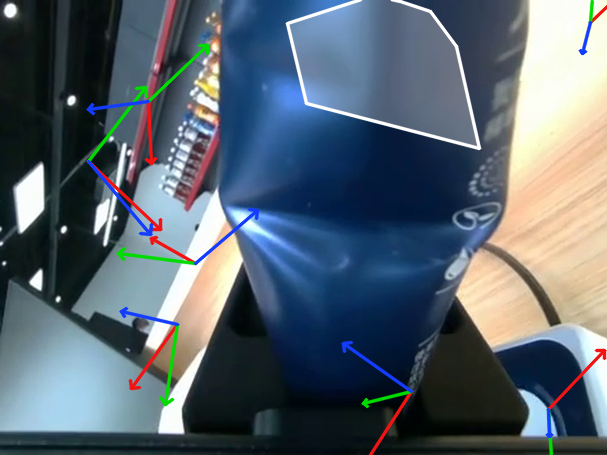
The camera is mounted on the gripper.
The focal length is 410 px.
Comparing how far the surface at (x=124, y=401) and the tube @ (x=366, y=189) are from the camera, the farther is the surface at (x=124, y=401).
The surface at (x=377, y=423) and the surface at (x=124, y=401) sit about 656 millimeters from each other.
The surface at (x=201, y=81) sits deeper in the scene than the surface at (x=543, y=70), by 1589 millimeters.
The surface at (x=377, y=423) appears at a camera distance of 64 millimeters.
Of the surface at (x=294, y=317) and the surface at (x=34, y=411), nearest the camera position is the surface at (x=294, y=317).
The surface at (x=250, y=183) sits 56 millimeters from the camera.
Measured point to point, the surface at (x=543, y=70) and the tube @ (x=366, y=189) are 361 millimeters apart.
